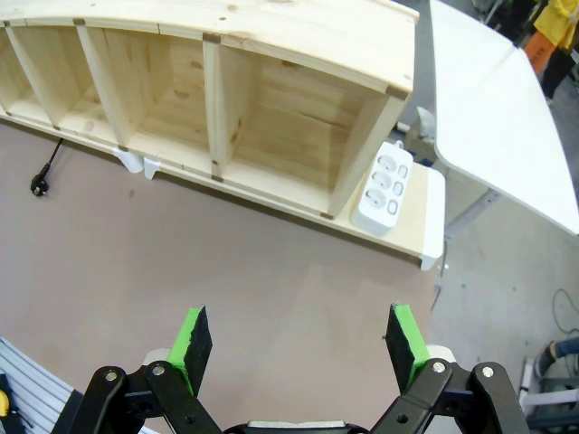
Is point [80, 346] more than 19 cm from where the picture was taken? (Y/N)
Y
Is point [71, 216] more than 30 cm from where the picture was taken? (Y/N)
Y
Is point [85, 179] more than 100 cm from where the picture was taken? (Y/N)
N
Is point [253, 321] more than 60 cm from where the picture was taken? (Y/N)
N
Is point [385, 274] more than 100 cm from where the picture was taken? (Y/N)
N
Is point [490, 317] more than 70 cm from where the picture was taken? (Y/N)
Y
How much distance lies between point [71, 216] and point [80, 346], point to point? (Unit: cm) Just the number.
23.9
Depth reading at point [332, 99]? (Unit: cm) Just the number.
54.1
